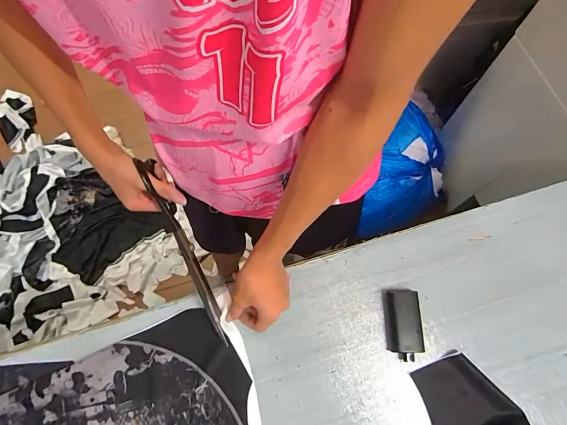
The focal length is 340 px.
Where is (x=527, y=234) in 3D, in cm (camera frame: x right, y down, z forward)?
(39.5, 3.5, 54.9)

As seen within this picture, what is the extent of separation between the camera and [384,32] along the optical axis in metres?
0.200

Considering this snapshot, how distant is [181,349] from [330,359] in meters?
0.216

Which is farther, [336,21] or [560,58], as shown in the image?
[560,58]

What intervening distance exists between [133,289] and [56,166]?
0.556 m

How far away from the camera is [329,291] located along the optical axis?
0.521 metres

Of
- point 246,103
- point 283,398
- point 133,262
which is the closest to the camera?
point 246,103

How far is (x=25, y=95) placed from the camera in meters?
1.473

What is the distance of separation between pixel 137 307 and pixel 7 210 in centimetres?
58.8

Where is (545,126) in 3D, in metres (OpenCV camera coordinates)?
(0.627, -0.207, 0.811)

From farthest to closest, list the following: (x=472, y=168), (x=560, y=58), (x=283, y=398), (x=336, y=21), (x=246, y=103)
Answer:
1. (x=472, y=168)
2. (x=560, y=58)
3. (x=283, y=398)
4. (x=246, y=103)
5. (x=336, y=21)

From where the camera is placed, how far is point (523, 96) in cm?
86.0

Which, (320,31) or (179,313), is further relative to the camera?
(179,313)

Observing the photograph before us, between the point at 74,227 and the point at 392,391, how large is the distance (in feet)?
3.985

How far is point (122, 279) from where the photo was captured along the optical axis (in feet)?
3.949

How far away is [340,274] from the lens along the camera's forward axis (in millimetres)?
524

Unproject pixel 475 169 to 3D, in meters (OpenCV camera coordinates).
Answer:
(0.615, -0.139, 1.084)

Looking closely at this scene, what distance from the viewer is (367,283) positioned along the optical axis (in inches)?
20.55

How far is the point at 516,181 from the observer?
3.097 ft

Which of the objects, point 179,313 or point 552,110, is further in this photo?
point 552,110

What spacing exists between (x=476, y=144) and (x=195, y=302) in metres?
0.981

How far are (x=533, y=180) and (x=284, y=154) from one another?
0.829 meters

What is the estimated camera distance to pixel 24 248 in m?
1.215
